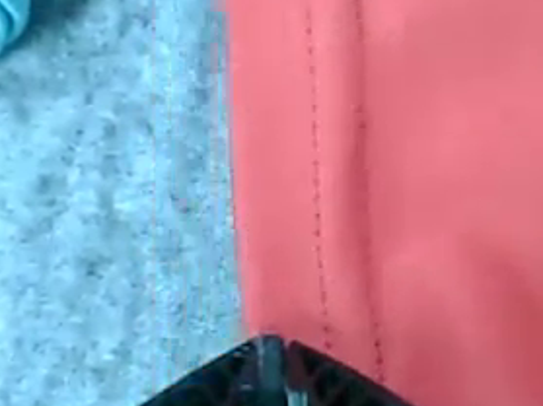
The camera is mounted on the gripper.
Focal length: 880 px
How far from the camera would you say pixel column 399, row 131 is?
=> Along the camera's viewing axis, pixel column 399, row 131 is 4.9 inches out.
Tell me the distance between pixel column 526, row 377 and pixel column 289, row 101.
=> The 3D distance between pixel column 526, row 377 and pixel column 289, row 101 comes to 2.0 inches.
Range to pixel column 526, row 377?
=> The distance from the camera to pixel column 526, row 377 is 4.9 inches.
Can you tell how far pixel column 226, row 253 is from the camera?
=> Relative to the camera, pixel column 226, row 253 sits at a depth of 5.2 inches.
